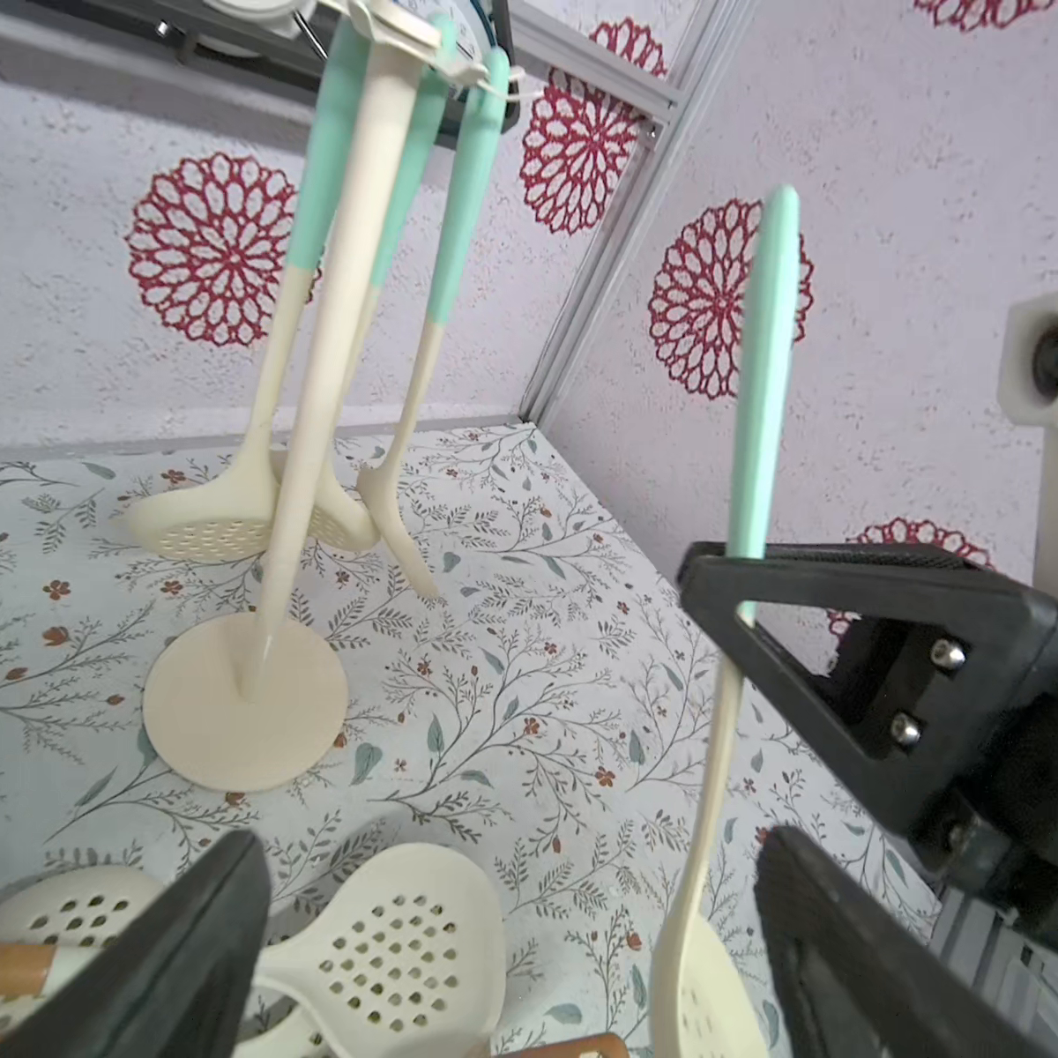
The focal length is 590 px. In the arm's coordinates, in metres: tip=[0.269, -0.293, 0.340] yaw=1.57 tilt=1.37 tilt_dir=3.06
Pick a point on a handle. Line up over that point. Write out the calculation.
Handle: pixel (483, 112)
Spot straight below the gripper: below the picture
Gap right in the picture ≈ -0.042 m
Gap up in the picture ≈ 0.231 m
Picture right, in the arm's axes = (cos(yaw), sin(yaw)) = (cos(1.57), sin(1.57)) = (0.001, 1.000)
Picture up, in the arm's axes = (-sin(yaw), cos(yaw)) = (-1.000, 0.001)
Move = gap right × picture right + gap up × picture up = -0.042 × (0.001, 1.000) + 0.231 × (-1.000, 0.001) = (-0.231, -0.042) m
Target = tip + move = (0.269, -0.293) + (-0.231, -0.042) = (0.038, -0.335) m
Length of the move = √((-0.231)² + (-0.042)²) = 0.235 m
Lined up before the move (within 0.02 m)? 0.235 ≥ 0.02, so no
